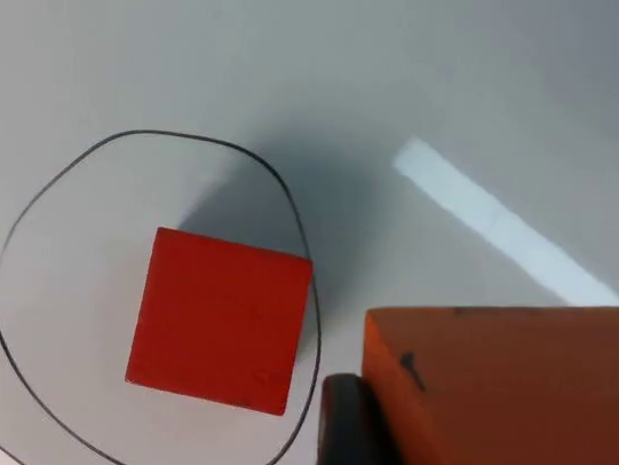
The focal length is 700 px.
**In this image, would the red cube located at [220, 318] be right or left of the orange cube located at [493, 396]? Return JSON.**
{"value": "left"}

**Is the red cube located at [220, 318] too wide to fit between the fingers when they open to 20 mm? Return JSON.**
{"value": true}

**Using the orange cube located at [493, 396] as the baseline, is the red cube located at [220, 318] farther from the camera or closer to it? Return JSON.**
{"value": "farther"}

